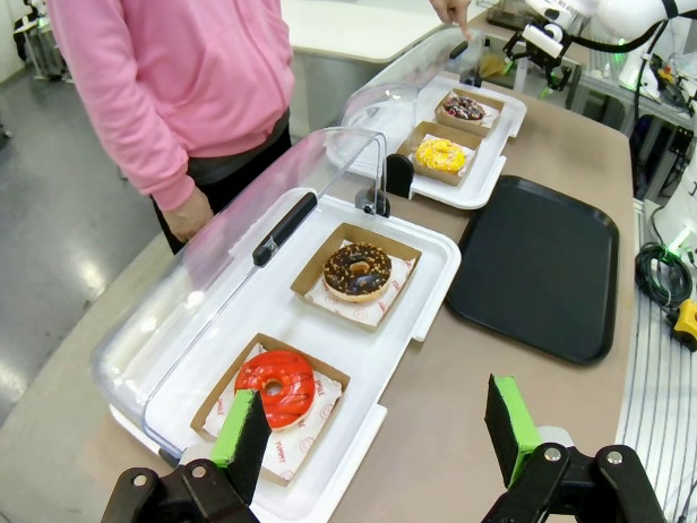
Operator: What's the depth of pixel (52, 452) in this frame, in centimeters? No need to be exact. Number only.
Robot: 110
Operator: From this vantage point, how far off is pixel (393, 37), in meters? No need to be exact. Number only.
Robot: 1.20
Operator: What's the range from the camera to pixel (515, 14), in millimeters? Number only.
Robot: 1493
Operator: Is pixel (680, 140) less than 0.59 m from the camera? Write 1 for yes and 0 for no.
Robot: 0
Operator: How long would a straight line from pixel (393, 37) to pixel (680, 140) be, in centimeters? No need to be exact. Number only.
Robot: 145
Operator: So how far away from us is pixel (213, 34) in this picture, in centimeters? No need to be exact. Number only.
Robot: 52
